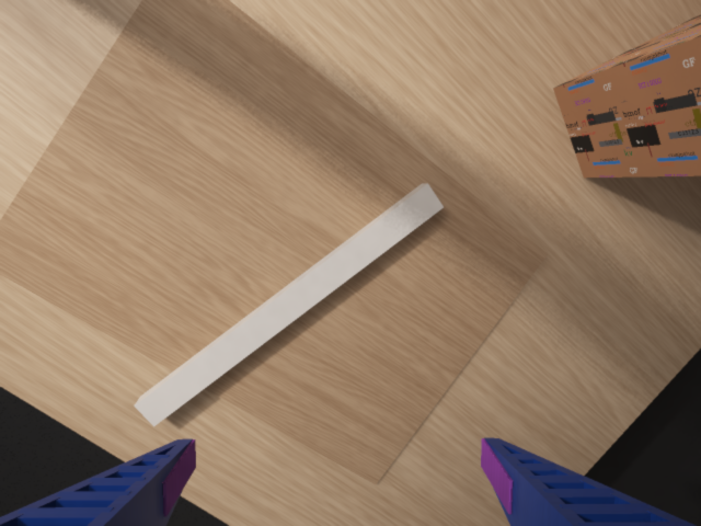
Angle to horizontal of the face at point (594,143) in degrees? around 90°
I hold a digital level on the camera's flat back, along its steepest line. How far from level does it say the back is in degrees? around 13°
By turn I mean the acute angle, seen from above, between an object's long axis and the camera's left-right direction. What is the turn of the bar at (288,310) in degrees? around 36°
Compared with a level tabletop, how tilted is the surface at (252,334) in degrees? around 0°
